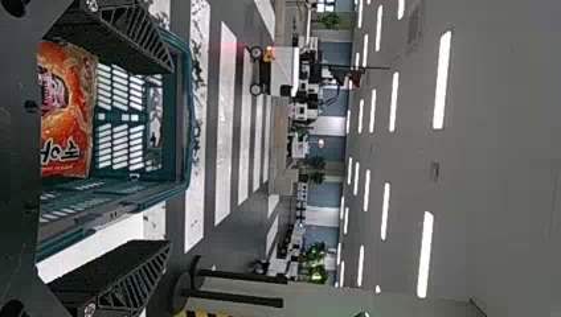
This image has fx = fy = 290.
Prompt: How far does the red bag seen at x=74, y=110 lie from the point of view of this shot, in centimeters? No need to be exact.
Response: 33 cm

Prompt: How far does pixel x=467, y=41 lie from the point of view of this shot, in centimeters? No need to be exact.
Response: 324 cm

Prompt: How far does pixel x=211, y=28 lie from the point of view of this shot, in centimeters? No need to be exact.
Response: 275 cm

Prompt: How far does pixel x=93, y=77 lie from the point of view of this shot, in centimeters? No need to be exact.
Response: 36 cm

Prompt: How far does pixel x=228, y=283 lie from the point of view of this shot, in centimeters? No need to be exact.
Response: 297 cm

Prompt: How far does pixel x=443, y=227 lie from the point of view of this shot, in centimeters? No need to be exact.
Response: 350 cm

